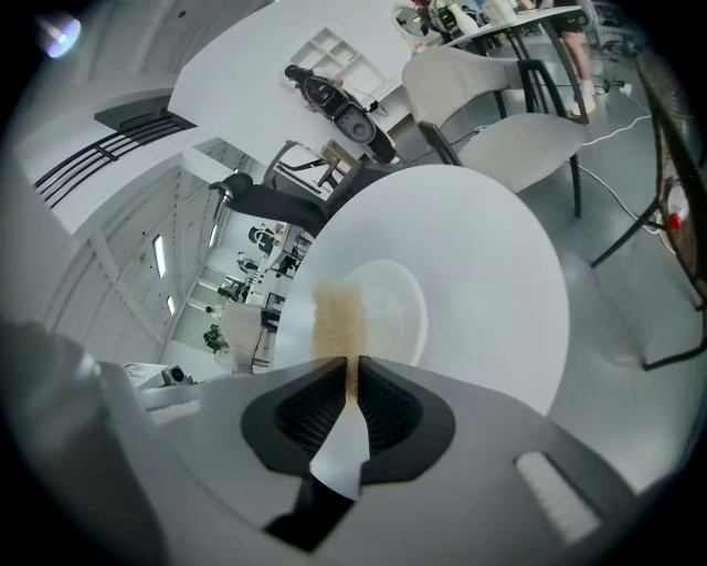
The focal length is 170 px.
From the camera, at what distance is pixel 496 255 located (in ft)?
0.363

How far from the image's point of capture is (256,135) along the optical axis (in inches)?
78.42

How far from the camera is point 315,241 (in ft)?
1.453

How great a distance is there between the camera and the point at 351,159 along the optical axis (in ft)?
7.682

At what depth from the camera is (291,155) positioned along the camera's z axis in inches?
57.63

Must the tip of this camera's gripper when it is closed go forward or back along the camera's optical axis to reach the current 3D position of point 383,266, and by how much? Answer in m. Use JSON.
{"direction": "forward", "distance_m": 0.101}

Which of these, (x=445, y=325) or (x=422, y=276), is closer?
(x=445, y=325)

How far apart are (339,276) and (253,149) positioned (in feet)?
10.915

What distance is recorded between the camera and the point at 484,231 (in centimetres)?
12.3

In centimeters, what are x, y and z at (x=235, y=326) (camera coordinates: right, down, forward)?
(-69.5, 28.1, 86.3)

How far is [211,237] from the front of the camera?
15.130ft

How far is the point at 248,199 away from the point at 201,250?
6.100 m

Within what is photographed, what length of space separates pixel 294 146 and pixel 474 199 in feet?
6.641

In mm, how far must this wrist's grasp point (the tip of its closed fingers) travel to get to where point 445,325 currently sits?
92

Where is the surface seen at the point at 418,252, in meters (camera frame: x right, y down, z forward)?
(0.074, -0.031, 0.180)

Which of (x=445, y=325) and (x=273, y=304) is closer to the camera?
(x=445, y=325)

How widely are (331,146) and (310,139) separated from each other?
58.0 centimetres

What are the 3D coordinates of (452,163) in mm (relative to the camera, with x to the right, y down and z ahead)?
(282, -329, 373)

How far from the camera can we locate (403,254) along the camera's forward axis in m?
0.197

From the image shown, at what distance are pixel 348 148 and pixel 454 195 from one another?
300.4 cm

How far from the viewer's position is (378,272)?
0.212 m

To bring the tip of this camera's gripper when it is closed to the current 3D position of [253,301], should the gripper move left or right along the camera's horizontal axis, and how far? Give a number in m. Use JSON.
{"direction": "left", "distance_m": 1.059}

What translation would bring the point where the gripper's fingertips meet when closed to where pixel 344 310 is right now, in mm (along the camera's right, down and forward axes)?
(1, -29, 22)

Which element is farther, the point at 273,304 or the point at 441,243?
the point at 273,304

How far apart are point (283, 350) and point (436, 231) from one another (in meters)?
0.383

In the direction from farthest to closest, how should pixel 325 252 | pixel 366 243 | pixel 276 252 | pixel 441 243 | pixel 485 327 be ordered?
pixel 276 252 > pixel 325 252 > pixel 366 243 > pixel 441 243 > pixel 485 327

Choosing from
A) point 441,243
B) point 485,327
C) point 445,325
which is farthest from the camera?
point 441,243
